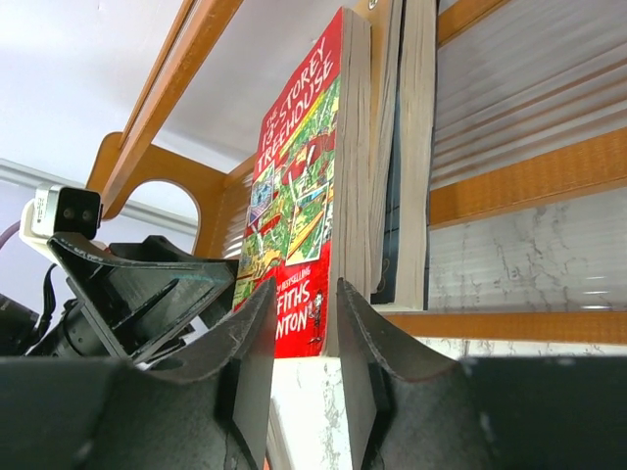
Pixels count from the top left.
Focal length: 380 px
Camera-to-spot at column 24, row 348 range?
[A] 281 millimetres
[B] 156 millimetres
[A]

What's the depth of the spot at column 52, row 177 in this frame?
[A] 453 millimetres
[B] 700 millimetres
[B]

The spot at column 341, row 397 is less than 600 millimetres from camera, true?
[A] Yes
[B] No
[A]

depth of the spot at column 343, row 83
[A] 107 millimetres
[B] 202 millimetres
[B]

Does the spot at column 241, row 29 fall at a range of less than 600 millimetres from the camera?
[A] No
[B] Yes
[B]

